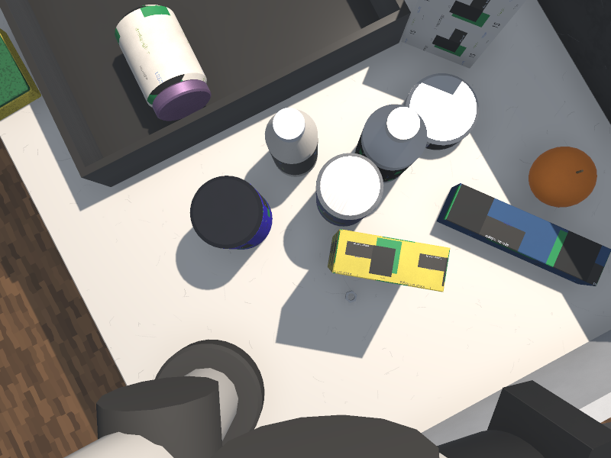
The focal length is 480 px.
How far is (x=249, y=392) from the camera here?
0.541 meters

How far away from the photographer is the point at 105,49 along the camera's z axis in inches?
23.57

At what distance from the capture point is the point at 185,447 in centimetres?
35.7

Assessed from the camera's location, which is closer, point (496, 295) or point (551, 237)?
point (551, 237)

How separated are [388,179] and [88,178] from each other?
338 mm

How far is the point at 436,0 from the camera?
0.483m

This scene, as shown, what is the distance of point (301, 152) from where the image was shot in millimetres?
479

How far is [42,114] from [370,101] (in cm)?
41.1

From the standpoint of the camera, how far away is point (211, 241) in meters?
0.476

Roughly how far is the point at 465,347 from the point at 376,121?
0.971ft

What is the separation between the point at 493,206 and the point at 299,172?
0.225m

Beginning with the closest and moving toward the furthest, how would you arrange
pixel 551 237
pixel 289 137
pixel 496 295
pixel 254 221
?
pixel 289 137
pixel 254 221
pixel 551 237
pixel 496 295

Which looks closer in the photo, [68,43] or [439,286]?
[439,286]

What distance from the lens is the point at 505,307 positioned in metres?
0.574

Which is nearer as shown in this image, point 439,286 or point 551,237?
point 439,286

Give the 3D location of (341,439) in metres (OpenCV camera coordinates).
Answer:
(0.016, 0.095, 0.216)

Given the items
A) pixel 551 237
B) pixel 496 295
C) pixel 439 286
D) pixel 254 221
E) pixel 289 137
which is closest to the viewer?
pixel 439 286

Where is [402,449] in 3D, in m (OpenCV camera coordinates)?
(0.041, 0.093, 0.200)

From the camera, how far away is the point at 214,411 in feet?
1.264

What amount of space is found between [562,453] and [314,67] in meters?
0.432

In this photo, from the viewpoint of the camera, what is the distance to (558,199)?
1.743 ft

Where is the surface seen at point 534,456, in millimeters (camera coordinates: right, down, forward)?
(122, 122, 256)

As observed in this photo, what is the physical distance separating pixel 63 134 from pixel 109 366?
944mm
